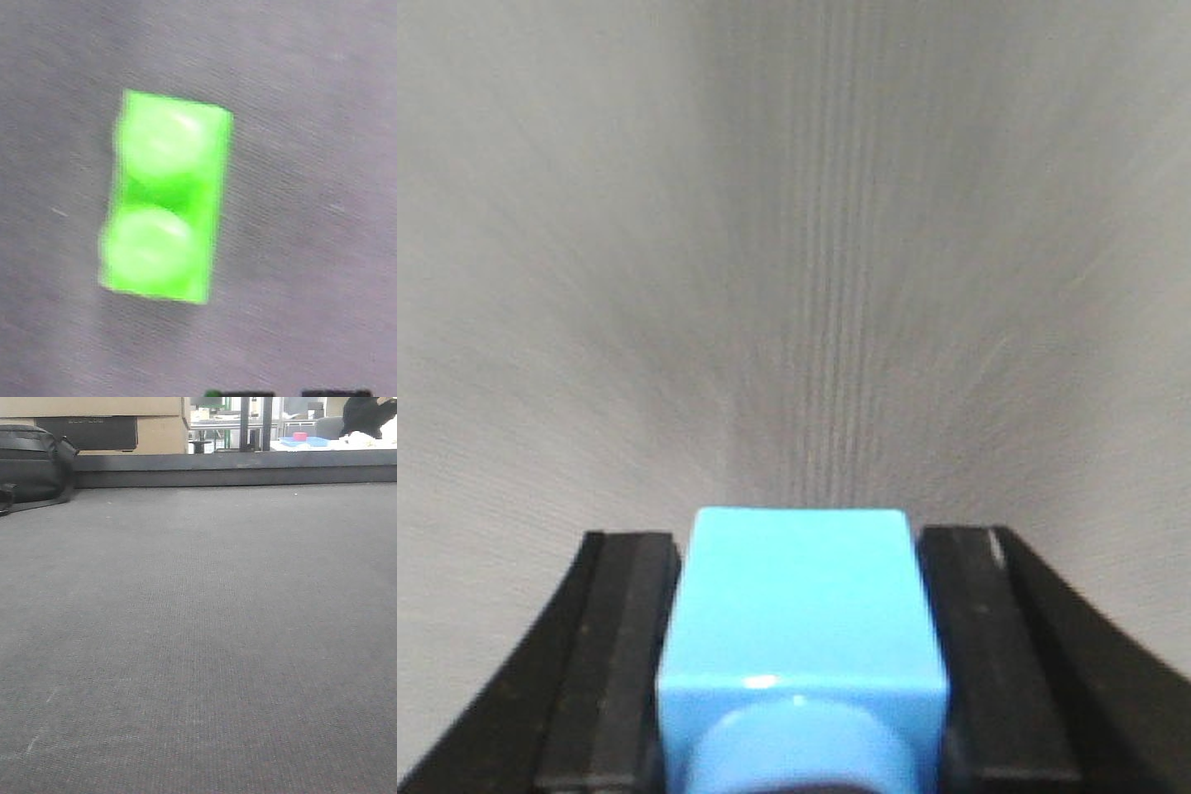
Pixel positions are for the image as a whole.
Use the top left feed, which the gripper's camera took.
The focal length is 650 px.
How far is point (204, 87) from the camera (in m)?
0.243
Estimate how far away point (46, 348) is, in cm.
24.5
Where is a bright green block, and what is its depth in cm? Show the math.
Pixel: (166, 197)
Opposite edges: (150, 296), (178, 98)
Span in the image = √((178 − 150)² + (296 − 98)²) = 200 px
True span ≈ 6.4 cm
Distance from the camera = focal length × true span ÷ span in the image = 650 × 6.4 ÷ 200 = 20.8 cm
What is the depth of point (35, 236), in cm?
24.2
